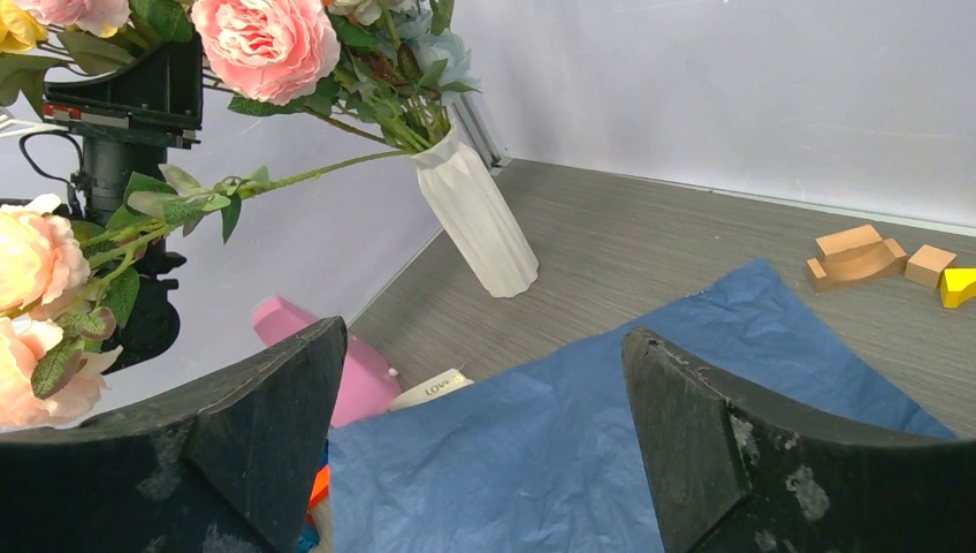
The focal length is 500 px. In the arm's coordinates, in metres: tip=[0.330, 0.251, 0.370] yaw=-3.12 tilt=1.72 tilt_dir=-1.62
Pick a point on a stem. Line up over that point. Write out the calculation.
Stem: pixel (249, 190)
Spot straight below the gripper: below the image
Gap right in the image ≈ -0.187 m
Gap up in the image ≈ 0.207 m
Image right, in the arm's axes = (cos(yaw), sin(yaw)) = (cos(-3.12), sin(-3.12)) = (-1.000, -0.022)
Image up, in the arm's axes = (-sin(yaw), cos(yaw)) = (0.022, -1.000)
Move = gap right * image right + gap up * image up = -0.187 * (-1.000, -0.022) + 0.207 * (0.022, -1.000) = (0.192, -0.203) m
Target = tip + move = (0.330, 0.251) + (0.192, -0.203) = (0.522, 0.048) m
Distance to move = sqrt(0.192^2 + (-0.203)^2) = 0.279 m
Lined up already (within 0.02 m)? 0.279 >= 0.02, so no
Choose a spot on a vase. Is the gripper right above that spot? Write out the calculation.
Vase: pixel (458, 187)
Spot straight below the gripper: below the image
Gap right in the image ≈ -0.104 m
Gap up in the image ≈ 0.383 m
Image right, in the arm's axes = (cos(yaw), sin(yaw)) = (cos(-3.12), sin(-3.12)) = (-1.000, -0.022)
Image up, in the arm's axes = (-sin(yaw), cos(yaw)) = (0.022, -1.000)
Move = gap right * image right + gap up * image up = -0.104 * (-1.000, -0.022) + 0.383 * (0.022, -1.000) = (0.112, -0.381) m
Target = tip + move = (0.330, 0.251) + (0.112, -0.381) = (0.442, -0.130) m
Distance to move = sqrt(0.112^2 + (-0.381)^2) = 0.397 m
Lined up (within 0.02 m)? 0.397 >= 0.02, so no
